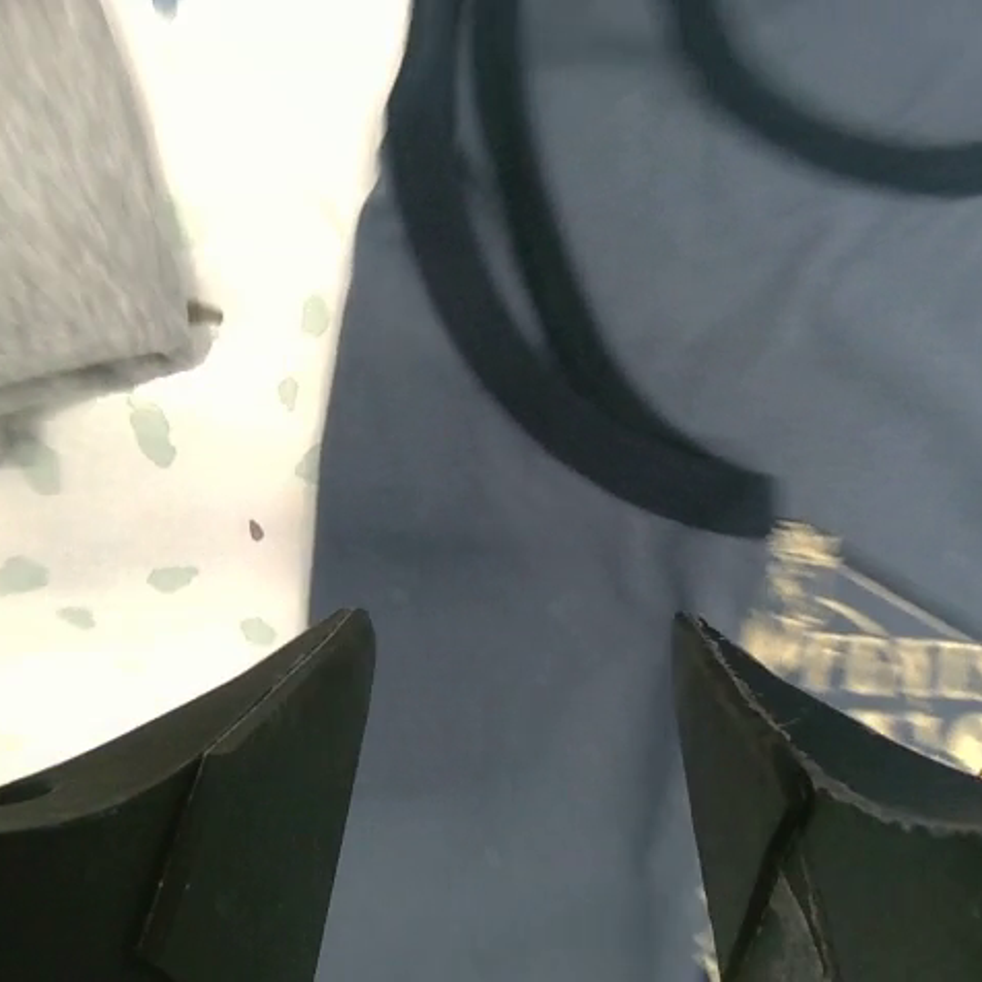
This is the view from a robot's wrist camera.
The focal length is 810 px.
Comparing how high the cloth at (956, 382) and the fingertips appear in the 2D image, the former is higher.
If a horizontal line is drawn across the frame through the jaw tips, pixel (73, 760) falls below it.
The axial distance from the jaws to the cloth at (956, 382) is 11 cm.
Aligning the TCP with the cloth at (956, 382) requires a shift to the right.
